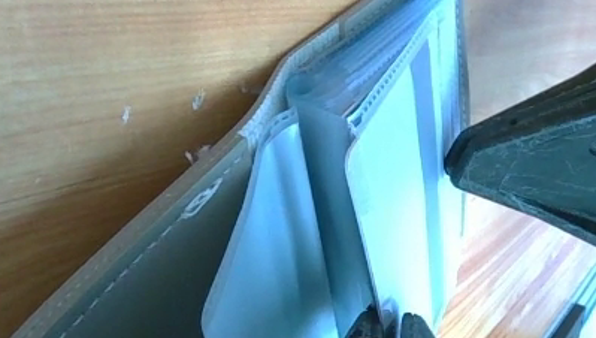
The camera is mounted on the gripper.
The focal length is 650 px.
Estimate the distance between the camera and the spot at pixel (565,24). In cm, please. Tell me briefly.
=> Somewhere near 29.0 cm.
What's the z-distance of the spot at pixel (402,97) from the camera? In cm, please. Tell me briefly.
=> 13.4 cm from the camera.
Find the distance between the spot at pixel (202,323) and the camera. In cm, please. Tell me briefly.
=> 11.0 cm.
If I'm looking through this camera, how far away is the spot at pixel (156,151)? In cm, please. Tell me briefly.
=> Roughly 10.9 cm.
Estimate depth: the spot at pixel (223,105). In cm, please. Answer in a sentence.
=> Its depth is about 11.9 cm.
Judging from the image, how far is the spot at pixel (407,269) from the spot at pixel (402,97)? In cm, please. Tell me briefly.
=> 3.9 cm
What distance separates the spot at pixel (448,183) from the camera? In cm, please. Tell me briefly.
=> Maybe 17.0 cm.
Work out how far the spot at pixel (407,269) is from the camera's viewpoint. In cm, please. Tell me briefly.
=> Around 14.3 cm.
